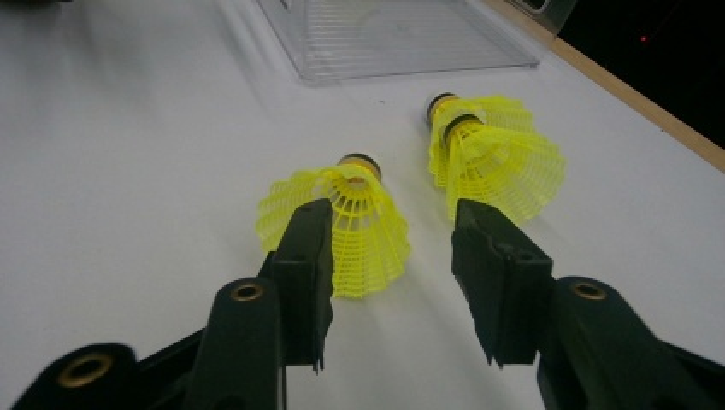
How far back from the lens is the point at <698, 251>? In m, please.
The camera is 0.242 metres from the point at <698, 251>.
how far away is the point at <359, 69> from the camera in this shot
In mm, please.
Roughly 305 millimetres from the viewpoint.
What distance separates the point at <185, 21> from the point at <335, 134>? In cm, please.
That's roughly 17.4 centimetres.
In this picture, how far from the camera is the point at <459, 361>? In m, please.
Maybe 0.166 metres.
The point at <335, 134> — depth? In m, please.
About 0.250 metres from the camera.
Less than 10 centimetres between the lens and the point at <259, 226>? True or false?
False.
